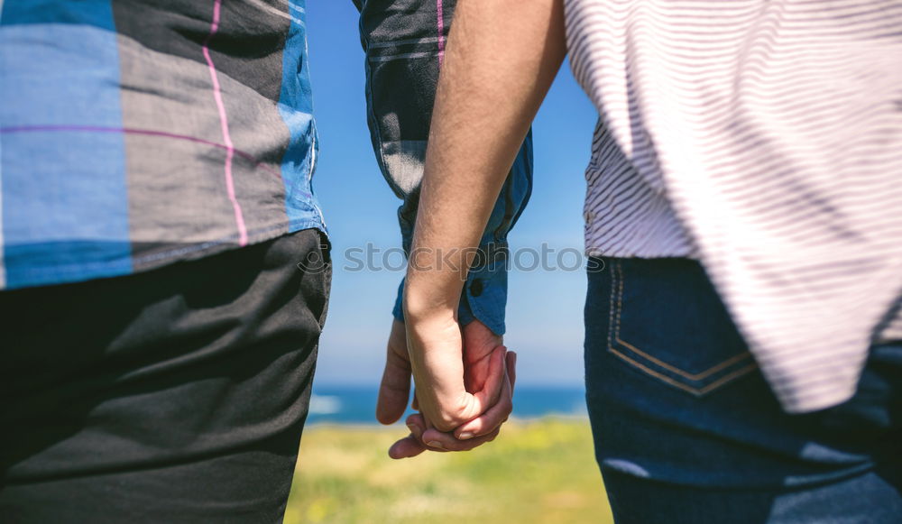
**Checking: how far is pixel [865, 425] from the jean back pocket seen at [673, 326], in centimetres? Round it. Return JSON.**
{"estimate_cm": 18}

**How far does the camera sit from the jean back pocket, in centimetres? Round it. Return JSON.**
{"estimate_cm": 71}

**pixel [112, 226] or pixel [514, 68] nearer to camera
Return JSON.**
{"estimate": "pixel [112, 226]"}

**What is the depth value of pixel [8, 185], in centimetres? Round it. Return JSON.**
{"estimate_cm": 67}

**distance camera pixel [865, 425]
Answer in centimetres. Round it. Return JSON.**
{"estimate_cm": 65}

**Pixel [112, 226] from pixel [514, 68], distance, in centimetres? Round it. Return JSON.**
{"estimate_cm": 43}

